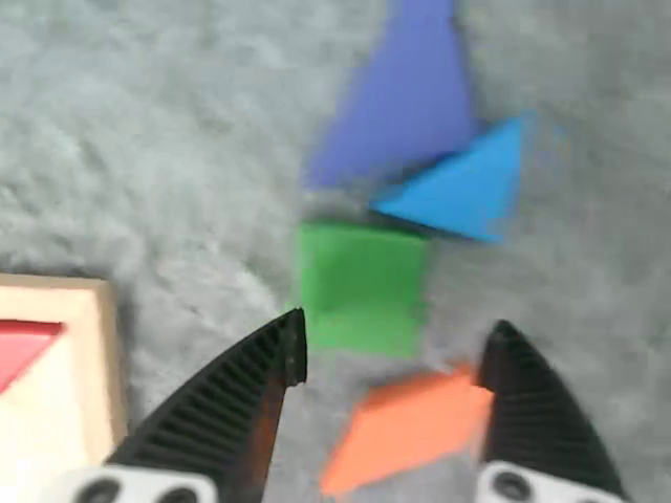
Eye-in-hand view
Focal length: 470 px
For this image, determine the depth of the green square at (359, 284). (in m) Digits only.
0.13

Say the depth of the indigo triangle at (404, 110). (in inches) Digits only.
5

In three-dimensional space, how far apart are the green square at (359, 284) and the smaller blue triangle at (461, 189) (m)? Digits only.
0.04

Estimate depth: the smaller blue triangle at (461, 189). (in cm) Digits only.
13

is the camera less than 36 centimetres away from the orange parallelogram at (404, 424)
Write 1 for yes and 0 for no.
1

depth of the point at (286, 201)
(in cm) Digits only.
14

